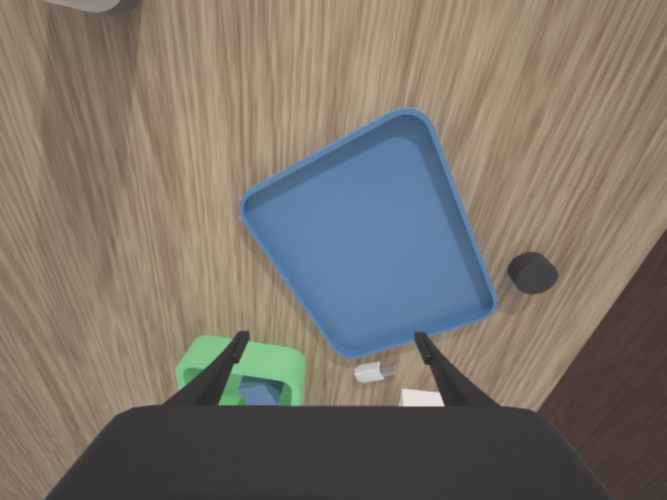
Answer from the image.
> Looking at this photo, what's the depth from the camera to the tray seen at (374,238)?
9.8 in
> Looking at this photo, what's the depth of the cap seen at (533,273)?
9.3 in
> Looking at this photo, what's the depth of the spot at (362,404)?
14.0 in
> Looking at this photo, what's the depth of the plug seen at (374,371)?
12.3 in
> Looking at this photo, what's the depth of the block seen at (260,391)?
12.1 in
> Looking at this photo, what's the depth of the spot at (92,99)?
8.8 in
